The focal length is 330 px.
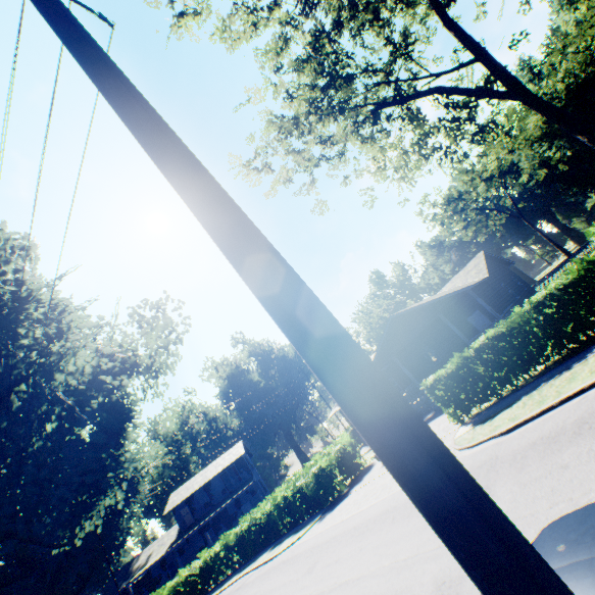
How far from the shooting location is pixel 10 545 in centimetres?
1460

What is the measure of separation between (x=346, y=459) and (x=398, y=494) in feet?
37.5

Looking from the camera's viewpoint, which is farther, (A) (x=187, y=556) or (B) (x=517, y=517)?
(A) (x=187, y=556)

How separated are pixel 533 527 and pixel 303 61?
16.4 metres

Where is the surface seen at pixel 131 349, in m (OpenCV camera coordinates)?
(-10.24, 3.17, 19.91)

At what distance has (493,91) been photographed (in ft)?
46.9

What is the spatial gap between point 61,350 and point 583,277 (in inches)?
754

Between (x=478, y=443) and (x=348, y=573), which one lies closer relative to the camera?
(x=348, y=573)

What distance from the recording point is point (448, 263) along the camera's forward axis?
263 feet

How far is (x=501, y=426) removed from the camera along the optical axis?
1048cm

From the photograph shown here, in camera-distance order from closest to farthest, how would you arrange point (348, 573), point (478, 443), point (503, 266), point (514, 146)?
point (348, 573), point (478, 443), point (503, 266), point (514, 146)

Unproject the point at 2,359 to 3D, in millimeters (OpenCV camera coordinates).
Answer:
(-10567, 2215, 11497)

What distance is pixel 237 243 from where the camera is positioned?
4.81 feet

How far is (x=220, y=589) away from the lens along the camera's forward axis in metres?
21.7

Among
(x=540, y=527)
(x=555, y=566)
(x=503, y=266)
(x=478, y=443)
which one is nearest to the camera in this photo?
(x=555, y=566)

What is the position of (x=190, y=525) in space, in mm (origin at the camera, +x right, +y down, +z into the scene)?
(-13005, 27444, 39942)

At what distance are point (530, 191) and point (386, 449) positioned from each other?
90.9 m

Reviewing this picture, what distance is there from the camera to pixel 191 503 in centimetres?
4095

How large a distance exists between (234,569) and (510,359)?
81.2 feet

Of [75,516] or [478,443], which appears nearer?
[478,443]

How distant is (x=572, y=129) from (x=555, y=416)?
448 inches

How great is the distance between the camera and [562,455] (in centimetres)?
682

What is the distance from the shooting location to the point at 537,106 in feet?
43.8
